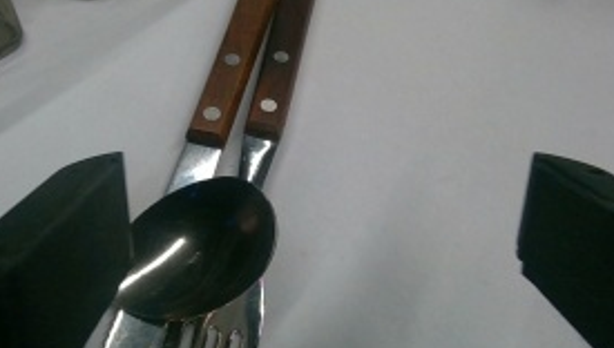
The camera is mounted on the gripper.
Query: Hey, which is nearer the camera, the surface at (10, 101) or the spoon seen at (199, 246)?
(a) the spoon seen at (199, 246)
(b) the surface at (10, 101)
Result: (a)
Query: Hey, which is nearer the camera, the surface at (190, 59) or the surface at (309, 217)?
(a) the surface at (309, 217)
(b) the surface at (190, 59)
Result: (a)
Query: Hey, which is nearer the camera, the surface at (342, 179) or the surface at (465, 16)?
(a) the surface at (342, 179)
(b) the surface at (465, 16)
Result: (a)
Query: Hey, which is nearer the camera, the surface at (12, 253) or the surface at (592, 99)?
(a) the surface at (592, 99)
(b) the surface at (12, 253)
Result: (b)
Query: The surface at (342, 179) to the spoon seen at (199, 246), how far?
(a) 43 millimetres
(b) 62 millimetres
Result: (b)
